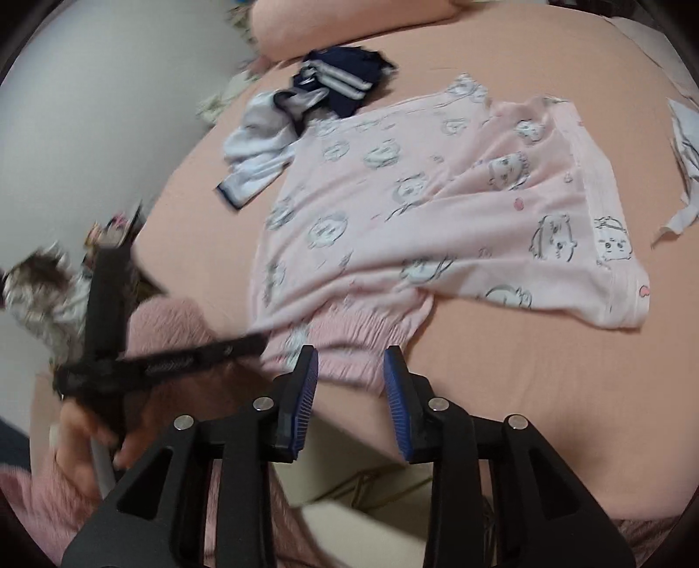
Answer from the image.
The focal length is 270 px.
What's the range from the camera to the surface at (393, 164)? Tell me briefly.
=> 29.0 cm.
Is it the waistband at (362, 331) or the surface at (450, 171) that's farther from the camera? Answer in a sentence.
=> The farther one is the surface at (450, 171).
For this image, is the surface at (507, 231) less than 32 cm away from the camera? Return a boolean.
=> True
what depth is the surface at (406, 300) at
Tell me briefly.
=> Looks like 20.7 cm.
